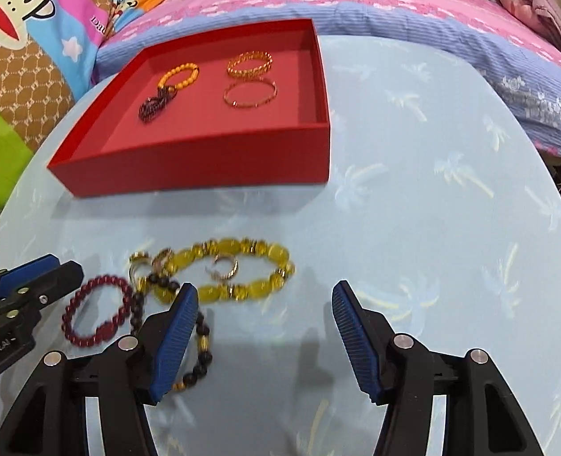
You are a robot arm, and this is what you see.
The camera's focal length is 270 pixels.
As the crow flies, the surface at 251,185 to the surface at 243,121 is 7.7 centimeters.
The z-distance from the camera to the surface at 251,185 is 19.4 centimeters.
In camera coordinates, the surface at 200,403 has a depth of 12.4 centimeters.
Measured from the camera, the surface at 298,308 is 14.7 centimeters away.
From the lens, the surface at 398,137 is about 20.3 centimeters away.
